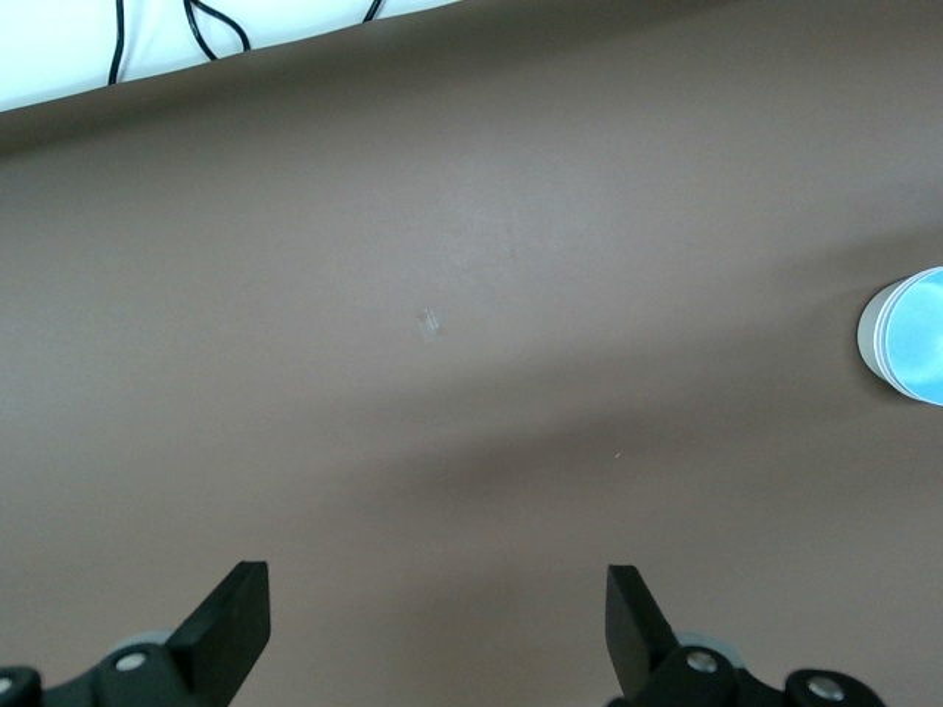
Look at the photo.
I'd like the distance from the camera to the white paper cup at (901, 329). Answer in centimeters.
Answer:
49.0
